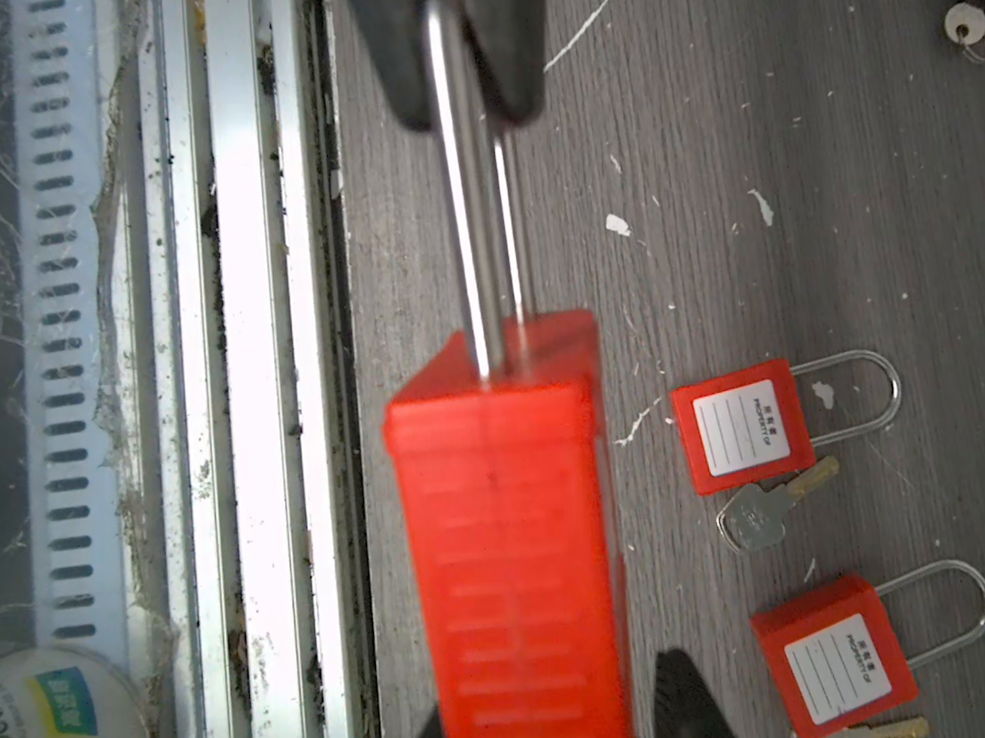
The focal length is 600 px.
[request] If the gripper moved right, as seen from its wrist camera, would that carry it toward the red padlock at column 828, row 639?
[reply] yes
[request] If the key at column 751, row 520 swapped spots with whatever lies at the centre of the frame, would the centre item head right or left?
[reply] right
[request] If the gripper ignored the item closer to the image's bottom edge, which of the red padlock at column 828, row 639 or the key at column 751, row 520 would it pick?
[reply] the key
